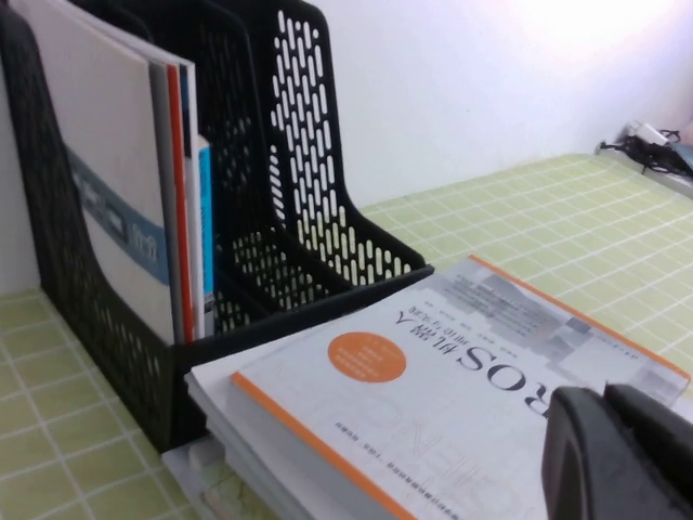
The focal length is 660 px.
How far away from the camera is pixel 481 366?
0.449m

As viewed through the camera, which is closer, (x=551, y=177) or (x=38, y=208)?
(x=38, y=208)

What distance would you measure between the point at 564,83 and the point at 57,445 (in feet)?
2.880

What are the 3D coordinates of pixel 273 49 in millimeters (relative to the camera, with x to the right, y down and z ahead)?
(-71, -205, 626)

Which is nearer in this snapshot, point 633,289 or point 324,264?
point 324,264

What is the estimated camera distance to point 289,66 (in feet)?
2.032

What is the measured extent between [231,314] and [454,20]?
460mm

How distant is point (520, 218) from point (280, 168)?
41.0 cm

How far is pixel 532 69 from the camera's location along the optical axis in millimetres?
959

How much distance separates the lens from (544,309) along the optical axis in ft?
1.720

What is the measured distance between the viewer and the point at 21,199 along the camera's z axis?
59.2 cm

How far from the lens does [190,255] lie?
393 millimetres

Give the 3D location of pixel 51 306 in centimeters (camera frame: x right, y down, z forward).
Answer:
(-27.9, 3.7, 62.3)

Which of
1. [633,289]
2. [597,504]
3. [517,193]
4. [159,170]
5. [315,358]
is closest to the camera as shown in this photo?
[597,504]

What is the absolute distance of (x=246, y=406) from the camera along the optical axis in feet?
1.299

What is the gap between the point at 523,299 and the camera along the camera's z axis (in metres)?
0.532

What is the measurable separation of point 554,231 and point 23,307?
2.185ft

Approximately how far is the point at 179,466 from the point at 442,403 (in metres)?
0.196

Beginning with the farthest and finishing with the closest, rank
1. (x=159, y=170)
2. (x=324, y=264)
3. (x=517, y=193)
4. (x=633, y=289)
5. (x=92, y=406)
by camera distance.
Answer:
1. (x=517, y=193)
2. (x=633, y=289)
3. (x=324, y=264)
4. (x=92, y=406)
5. (x=159, y=170)

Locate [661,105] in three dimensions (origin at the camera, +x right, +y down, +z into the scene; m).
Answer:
(0.602, -0.310, 1.281)

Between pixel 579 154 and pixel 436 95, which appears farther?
pixel 579 154

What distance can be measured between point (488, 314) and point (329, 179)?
215mm

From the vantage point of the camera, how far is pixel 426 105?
2.811ft
